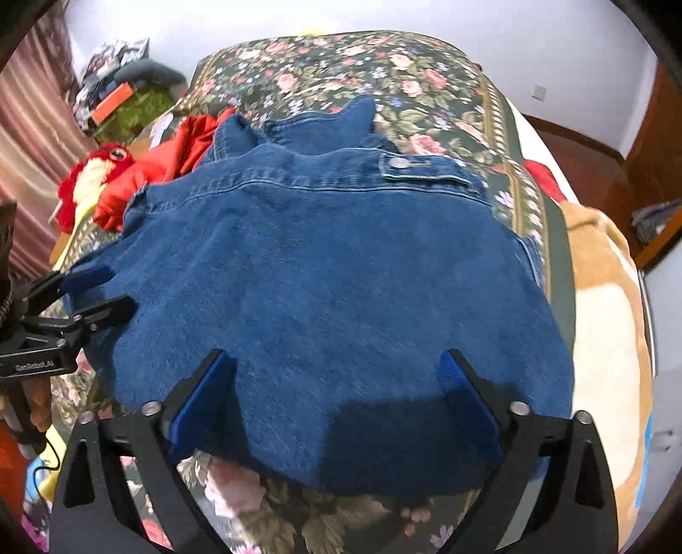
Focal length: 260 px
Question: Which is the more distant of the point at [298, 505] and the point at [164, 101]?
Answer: point at [164, 101]

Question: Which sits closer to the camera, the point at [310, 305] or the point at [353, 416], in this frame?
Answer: point at [353, 416]

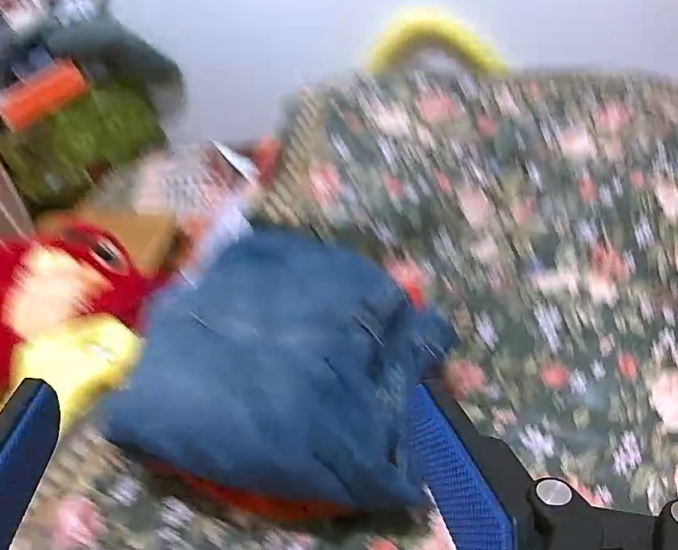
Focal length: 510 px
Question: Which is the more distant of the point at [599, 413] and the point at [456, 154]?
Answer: point at [456, 154]

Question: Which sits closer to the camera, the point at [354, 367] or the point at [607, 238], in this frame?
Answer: point at [354, 367]

